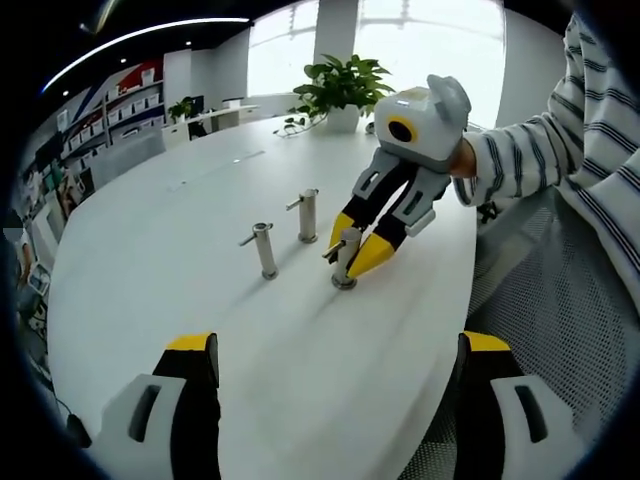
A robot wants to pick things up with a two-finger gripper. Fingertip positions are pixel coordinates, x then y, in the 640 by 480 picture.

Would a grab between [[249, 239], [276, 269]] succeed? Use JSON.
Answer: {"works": true}

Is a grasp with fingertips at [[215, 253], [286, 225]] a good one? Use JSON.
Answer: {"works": false, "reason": "misses"}

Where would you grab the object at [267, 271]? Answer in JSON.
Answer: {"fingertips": [[222, 271], [298, 237]]}

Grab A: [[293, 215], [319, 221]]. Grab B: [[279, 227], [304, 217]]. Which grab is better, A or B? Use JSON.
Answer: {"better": "A", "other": "finger_hits_object"}

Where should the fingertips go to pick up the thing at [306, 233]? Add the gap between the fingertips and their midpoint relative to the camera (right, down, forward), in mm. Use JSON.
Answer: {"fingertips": [[279, 234], [324, 203]], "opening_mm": 81, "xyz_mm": [-35, -31, 245]}

